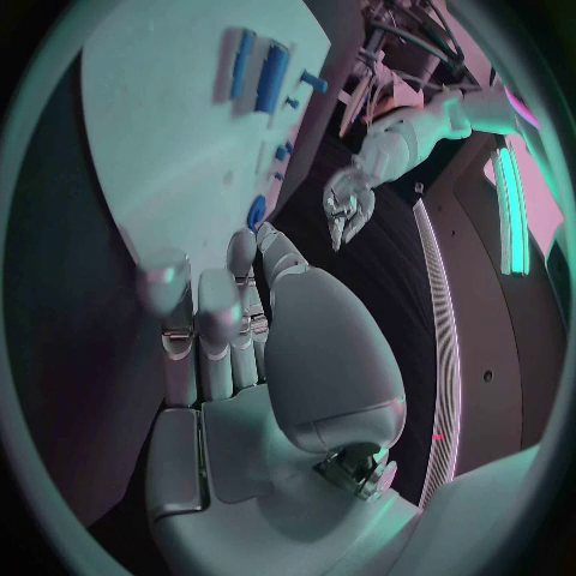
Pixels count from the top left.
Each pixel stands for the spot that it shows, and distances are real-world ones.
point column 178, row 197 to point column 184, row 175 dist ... 1.8 centimeters
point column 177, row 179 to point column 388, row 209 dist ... 240.3 centimeters
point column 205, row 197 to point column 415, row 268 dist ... 227.5 centimeters
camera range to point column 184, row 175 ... 12.0 centimeters
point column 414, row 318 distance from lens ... 127.4 centimeters
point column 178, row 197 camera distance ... 12.7 centimeters
